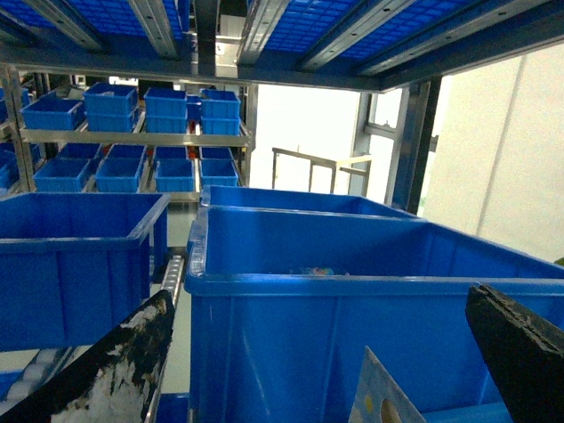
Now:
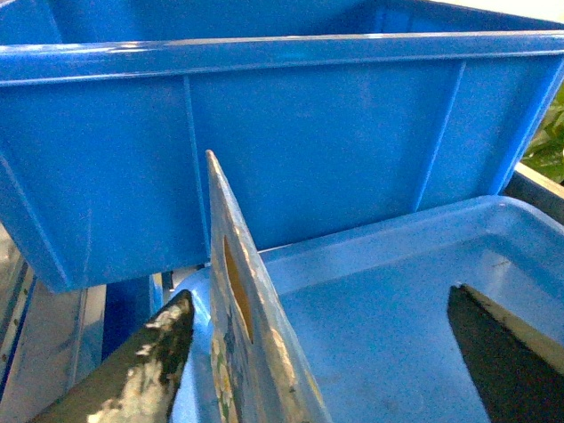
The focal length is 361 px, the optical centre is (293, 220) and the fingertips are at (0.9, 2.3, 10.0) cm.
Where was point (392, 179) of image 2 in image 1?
[460, 374]
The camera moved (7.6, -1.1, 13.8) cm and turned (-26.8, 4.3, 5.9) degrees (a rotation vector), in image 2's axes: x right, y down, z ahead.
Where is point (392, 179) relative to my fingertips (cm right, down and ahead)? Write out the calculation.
In image 1: (460, 374)
Lens distortion: small
Corrected for the turn = (460, 374) rotated by (26.8, -4.3, -5.9) degrees = (423, 181)
Disparity in x = 423 - 392 = 31 px
Pixels from centre = 423 - 293 = 130 px
Depth = (focal length * move right - pixels from centre * move ahead) / disparity = (361 * 7.6 - 130 * 13.8) / 31 = (2743.6 - 1794) / 31 = 949.6 / 31 = 30.6 cm
Right of the camera = (x - centre x) * depth / focal length = (392 - 293) * 30.6 / 361 = 8.4 cm
Down from the camera = (y - centre y) * depth / focal length = (179 - 220) * 30.6 / 361 = -3.5 cm
From the fingertips = (right, down, depth) - fingertips = (8.4, -3.5, 30.6) - (0.9, 2.3, 10.0) = (7.5, -5.8, 20.6) cm
Between the fingers? no
